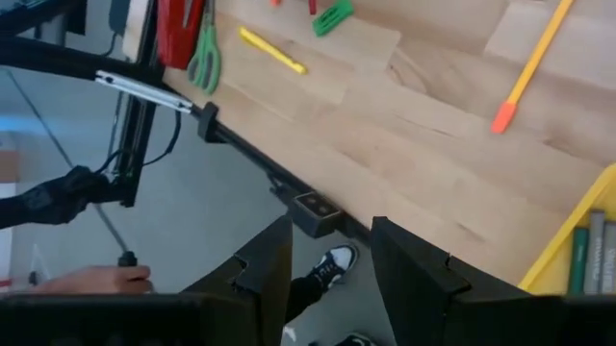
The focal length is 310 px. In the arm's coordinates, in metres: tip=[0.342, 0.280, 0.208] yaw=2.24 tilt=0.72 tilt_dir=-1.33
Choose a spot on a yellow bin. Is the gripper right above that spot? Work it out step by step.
Yellow bin: pixel (554, 267)
Where the gripper would land: (468, 179)
Gap right in the image ≈ 0.065 m
Gap up in the image ≈ -0.066 m
Image right, in the arm's axes = (cos(yaw), sin(yaw)) = (cos(2.24), sin(2.24)) = (-0.620, 0.784)
Image up, in the arm's axes = (-sin(yaw), cos(yaw)) = (-0.784, -0.620)
Move = gap right × image right + gap up × image up = 0.065 × (-0.620, 0.784) + (-0.066) × (-0.784, -0.620) = (0.011, 0.092) m
Goal = tip + move = (0.342, 0.280) + (0.011, 0.092) = (0.353, 0.372) m
Length of the move = √(0.011² + 0.092²) = 0.093 m
Lined up (within 0.02 m)? 0.093 ≥ 0.02, so no
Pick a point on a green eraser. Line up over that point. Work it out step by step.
Green eraser: pixel (332, 14)
Where the gripper would land: (468, 179)
Gap right in the image ≈ -0.144 m
Gap up in the image ≈ 0.180 m
Image right, in the arm's axes = (cos(yaw), sin(yaw)) = (cos(2.24), sin(2.24)) = (-0.620, 0.784)
Image up, in the arm's axes = (-sin(yaw), cos(yaw)) = (-0.784, -0.620)
Move = gap right × image right + gap up × image up = -0.144 × (-0.620, 0.784) + 0.180 × (-0.784, -0.620) = (-0.052, -0.224) m
Goal = tip + move = (0.342, 0.280) + (-0.052, -0.224) = (0.290, 0.056) m
Length of the move = √((-0.052)² + (-0.224)²) = 0.230 m
Lined up already (within 0.02 m)? 0.230 ≥ 0.02, so no
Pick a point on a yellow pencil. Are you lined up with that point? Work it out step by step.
Yellow pencil: pixel (251, 37)
Where the gripper would land: (468, 179)
Gap right in the image ≈ -0.273 m
Gap up in the image ≈ 0.180 m
Image right, in the arm's axes = (cos(yaw), sin(yaw)) = (cos(2.24), sin(2.24)) = (-0.620, 0.784)
Image up, in the arm's axes = (-sin(yaw), cos(yaw)) = (-0.784, -0.620)
Move = gap right × image right + gap up × image up = -0.273 × (-0.620, 0.784) + 0.180 × (-0.784, -0.620) = (0.028, -0.326) m
Goal = tip + move = (0.342, 0.280) + (0.028, -0.326) = (0.370, -0.046) m
Length of the move = √(0.028² + (-0.326)²) = 0.327 m
Lined up (within 0.02 m)? 0.327 ≥ 0.02, so no
